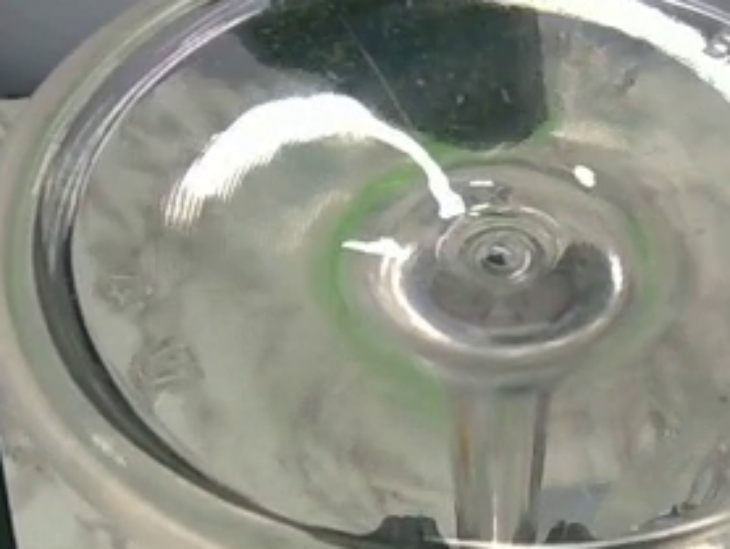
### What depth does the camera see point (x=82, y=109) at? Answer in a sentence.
From the lens, point (x=82, y=109) is about 8.5 cm away.

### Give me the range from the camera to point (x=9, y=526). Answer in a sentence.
Seen from the camera, point (x=9, y=526) lies at a depth of 55.1 cm.

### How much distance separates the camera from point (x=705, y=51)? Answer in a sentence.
Looking through the camera, point (x=705, y=51) is about 9.1 cm away.

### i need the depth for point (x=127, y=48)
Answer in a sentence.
The photo places point (x=127, y=48) at a depth of 9.0 cm.

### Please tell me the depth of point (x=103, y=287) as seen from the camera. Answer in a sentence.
From the viewpoint of this photo, point (x=103, y=287) is 7.7 cm away.

